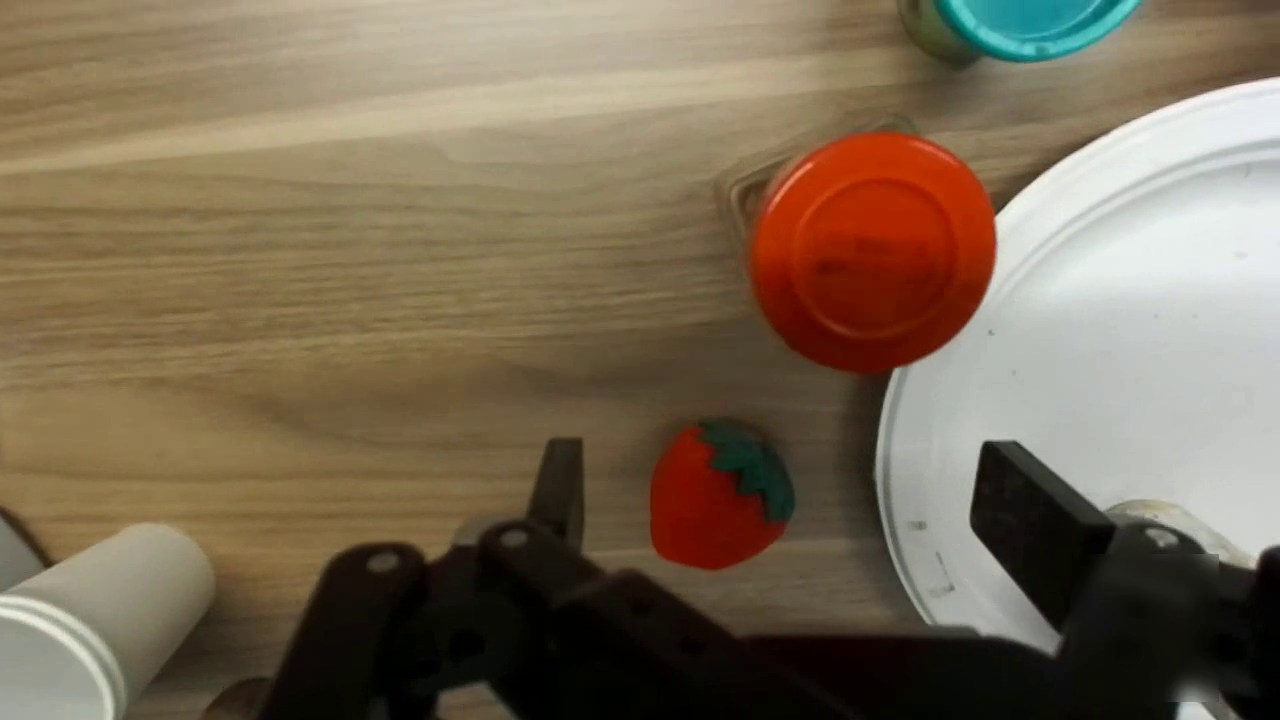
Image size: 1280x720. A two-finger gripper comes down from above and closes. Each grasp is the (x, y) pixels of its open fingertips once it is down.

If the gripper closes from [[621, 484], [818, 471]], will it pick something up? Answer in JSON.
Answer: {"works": true}

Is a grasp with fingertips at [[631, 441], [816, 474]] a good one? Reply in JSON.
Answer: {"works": true}

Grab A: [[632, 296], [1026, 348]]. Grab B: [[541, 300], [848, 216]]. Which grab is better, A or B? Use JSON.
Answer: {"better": "A", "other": "finger_hits_object"}

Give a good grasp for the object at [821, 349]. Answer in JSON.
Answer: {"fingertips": [[762, 369], [926, 97]]}

